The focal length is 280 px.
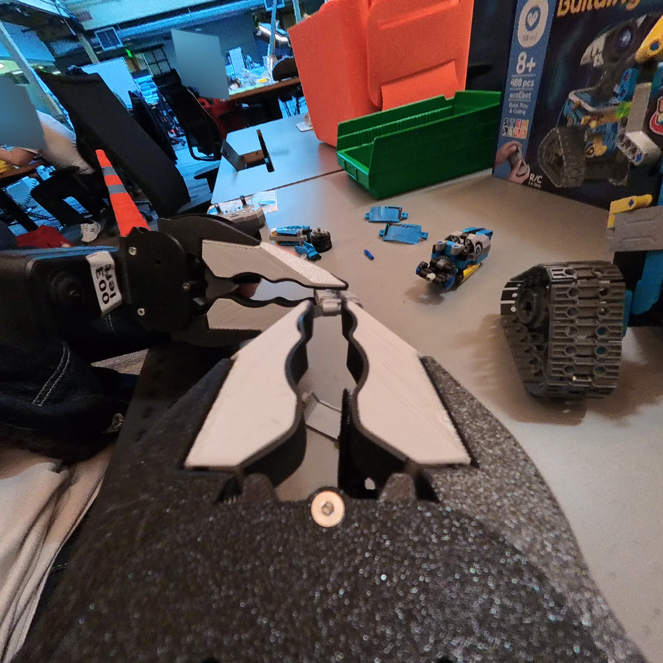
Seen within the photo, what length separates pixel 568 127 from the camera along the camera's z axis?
1.191 feet

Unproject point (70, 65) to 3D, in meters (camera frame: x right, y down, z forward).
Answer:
(-4.245, -4.323, 4.520)

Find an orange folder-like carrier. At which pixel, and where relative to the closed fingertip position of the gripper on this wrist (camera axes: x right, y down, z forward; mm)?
(376, 57), offset (89, -518, 389)

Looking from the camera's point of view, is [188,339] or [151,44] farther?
[151,44]

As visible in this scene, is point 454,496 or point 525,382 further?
point 525,382

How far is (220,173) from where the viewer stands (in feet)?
2.97

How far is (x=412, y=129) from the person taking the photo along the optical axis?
0.45 m

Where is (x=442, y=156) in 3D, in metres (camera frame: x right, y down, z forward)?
(0.197, -0.310, 0.494)

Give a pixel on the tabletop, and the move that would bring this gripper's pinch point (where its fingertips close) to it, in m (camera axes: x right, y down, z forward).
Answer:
(553, 449), offset (0.147, 0.093, 0.031)

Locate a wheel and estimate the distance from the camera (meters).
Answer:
(321, 240), 0.412 meters

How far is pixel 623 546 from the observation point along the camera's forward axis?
14.6 centimetres

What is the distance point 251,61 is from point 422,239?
5967mm

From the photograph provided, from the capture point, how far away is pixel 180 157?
3967 millimetres

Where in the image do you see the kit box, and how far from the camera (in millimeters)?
[574,89], 341 millimeters

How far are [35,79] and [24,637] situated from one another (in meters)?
7.05

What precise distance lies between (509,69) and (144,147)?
49.57 inches

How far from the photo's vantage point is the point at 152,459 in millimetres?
64

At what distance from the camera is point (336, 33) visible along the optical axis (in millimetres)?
553

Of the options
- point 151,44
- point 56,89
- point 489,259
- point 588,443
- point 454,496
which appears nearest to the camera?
point 454,496

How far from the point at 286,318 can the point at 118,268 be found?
0.16m

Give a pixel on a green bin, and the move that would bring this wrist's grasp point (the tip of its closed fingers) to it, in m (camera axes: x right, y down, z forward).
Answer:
[412, 147], offset (0.137, -0.294, 0.315)

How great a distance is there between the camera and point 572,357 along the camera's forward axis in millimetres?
176
